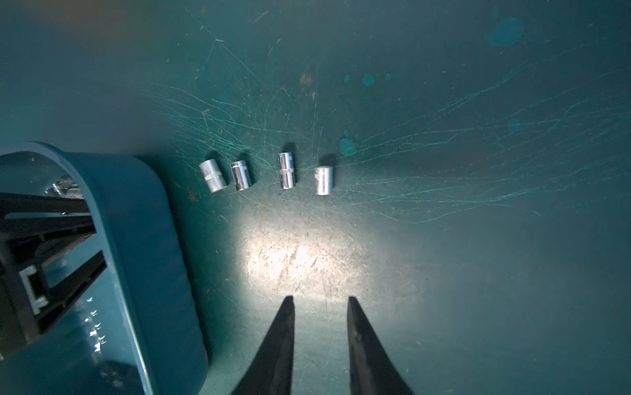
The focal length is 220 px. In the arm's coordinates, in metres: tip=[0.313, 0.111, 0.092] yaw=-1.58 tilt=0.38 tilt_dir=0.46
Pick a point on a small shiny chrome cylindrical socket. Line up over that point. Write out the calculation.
Small shiny chrome cylindrical socket: pixel (209, 168)
Where the gripper would land: (333, 246)
Offset right in the image ≈ -0.097 m
Offset up in the image ≈ 0.057 m
Image right, in the arm's axes = (cos(yaw), sin(yaw)) = (cos(-1.58), sin(-1.58)) = (-0.009, -1.000)
Image up, in the arm's axes = (-sin(yaw), cos(yaw)) = (1.000, -0.009)
Move = offset right × image right + offset up × image up = -0.097 × (-0.009, -1.000) + 0.057 × (1.000, -0.009) = (0.058, 0.096) m
New position = tip + move = (0.313, 0.111) + (0.058, 0.096) = (0.371, 0.207) m
Distance to move = √(0.058² + 0.096²) = 0.112 m
Lined up before moving (within 0.02 m)? 0.112 ≥ 0.02, so no
